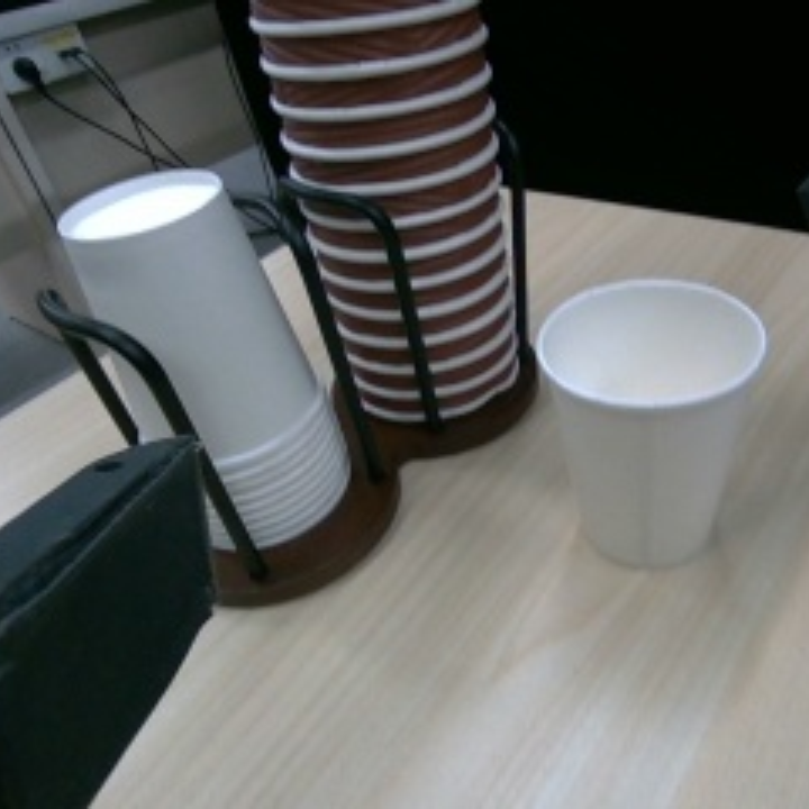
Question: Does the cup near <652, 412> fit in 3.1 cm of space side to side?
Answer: No.

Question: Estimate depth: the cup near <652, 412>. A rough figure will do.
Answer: 22 cm.

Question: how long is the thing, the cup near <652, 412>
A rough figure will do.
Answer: 11 cm.

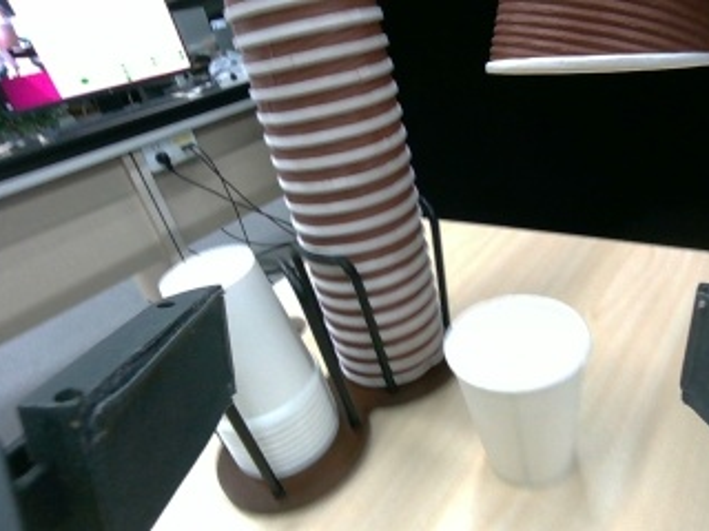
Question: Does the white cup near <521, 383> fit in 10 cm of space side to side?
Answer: Yes.

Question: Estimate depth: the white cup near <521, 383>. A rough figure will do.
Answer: 23 cm.

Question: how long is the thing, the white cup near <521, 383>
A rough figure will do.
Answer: 11 cm.

